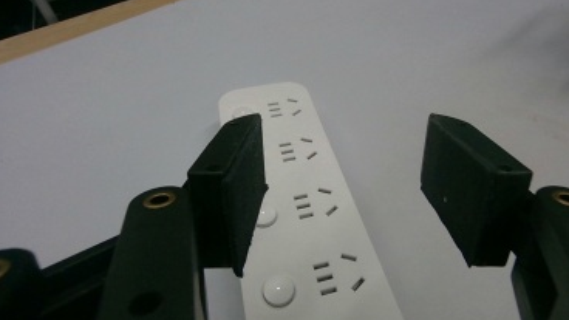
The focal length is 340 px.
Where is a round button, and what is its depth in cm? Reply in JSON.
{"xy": [279, 289], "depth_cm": 15.9}
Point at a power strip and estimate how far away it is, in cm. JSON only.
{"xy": [316, 288], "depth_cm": 16.0}
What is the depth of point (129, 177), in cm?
24.0
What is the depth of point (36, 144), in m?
0.262
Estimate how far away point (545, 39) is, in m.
0.376
